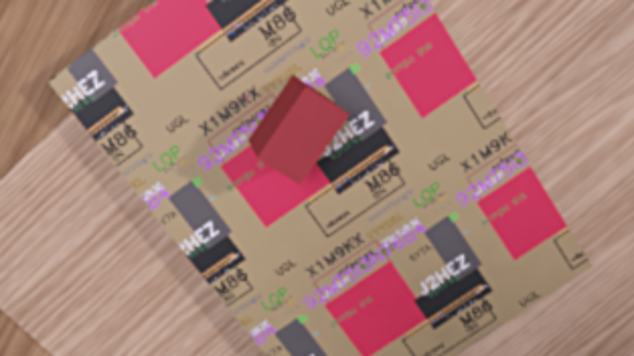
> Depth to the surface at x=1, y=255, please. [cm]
40.5 centimeters
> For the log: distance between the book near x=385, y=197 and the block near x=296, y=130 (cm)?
7.6 centimeters
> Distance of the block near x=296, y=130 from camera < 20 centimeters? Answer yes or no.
No
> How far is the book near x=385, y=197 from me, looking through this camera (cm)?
41.9 centimeters
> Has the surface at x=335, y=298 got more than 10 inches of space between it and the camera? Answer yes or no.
Yes
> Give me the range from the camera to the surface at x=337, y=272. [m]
0.425 meters
